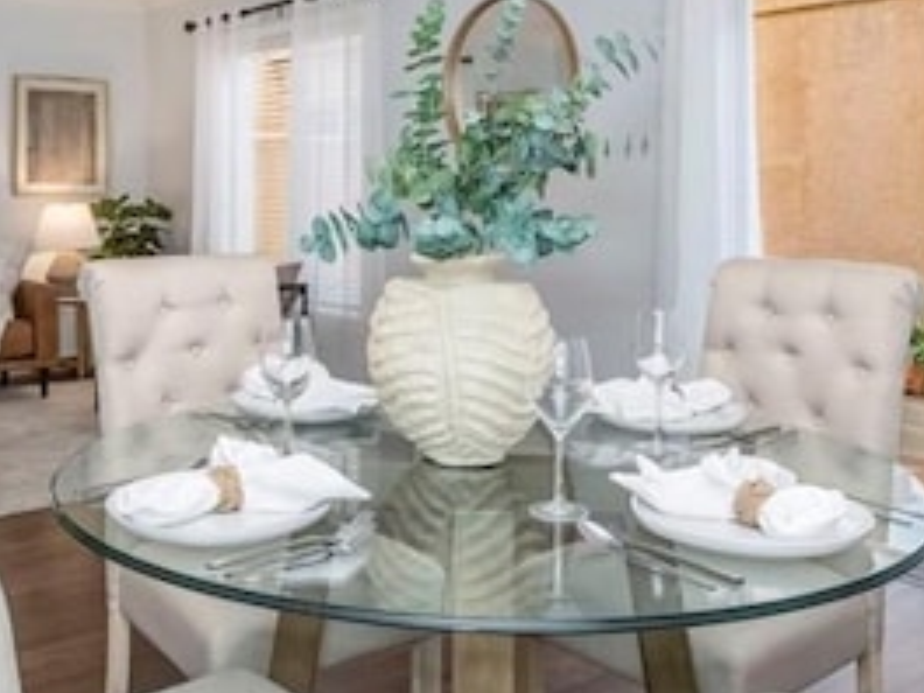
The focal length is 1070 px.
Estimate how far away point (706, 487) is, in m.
1.443
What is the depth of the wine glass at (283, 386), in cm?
180.0
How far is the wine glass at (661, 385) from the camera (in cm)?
176.7
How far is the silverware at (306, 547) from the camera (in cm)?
134.1
